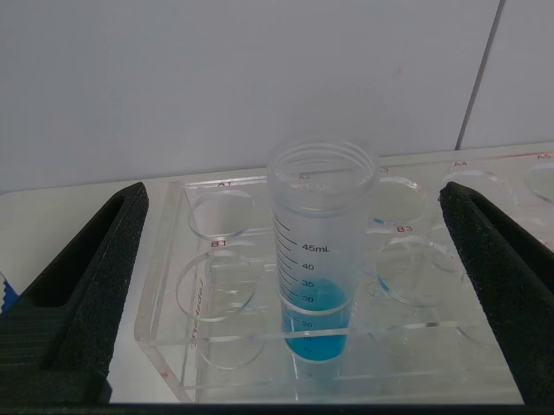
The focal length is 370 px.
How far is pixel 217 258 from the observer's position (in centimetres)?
25.1

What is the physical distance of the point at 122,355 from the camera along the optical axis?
0.21m

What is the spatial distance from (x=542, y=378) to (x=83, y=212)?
304mm

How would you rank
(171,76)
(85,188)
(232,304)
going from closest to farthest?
1. (232,304)
2. (171,76)
3. (85,188)

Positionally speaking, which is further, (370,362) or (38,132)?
(38,132)

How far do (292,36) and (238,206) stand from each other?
124 mm

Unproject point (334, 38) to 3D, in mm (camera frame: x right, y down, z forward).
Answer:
(37, -109, 241)

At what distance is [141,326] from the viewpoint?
221 millimetres

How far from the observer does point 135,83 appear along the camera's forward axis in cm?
25.6

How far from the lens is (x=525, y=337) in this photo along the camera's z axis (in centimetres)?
8.1

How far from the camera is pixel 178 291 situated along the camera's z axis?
0.24 metres

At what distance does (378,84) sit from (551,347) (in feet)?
0.73

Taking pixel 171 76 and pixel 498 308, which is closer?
pixel 498 308

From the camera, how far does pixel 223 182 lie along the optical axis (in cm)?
30.5

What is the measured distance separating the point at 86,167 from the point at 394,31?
257 mm

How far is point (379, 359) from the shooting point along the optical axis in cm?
19.4

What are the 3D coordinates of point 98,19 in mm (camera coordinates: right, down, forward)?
(-111, -117, 225)

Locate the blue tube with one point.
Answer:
(318, 253)
